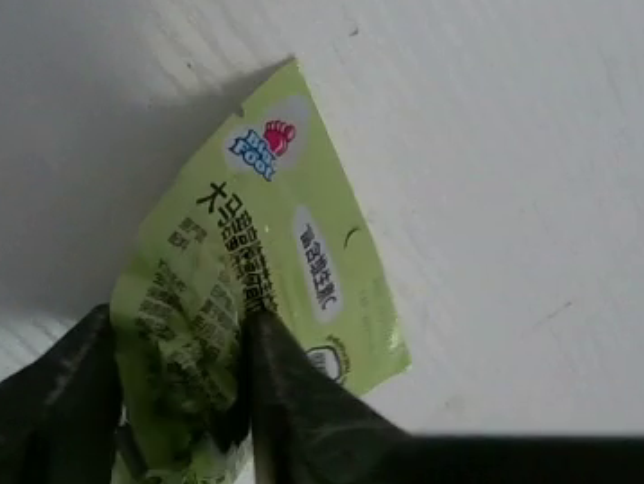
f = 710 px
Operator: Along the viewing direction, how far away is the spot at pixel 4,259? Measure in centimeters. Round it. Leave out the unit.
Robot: 13
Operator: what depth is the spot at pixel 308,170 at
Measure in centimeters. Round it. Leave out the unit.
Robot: 15
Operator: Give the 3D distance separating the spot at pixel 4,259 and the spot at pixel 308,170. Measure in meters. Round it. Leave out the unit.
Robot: 0.06
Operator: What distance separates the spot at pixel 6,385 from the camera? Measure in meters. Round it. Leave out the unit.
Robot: 0.09
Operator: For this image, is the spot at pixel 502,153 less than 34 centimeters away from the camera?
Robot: Yes
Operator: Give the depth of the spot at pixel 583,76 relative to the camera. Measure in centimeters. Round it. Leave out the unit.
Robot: 17
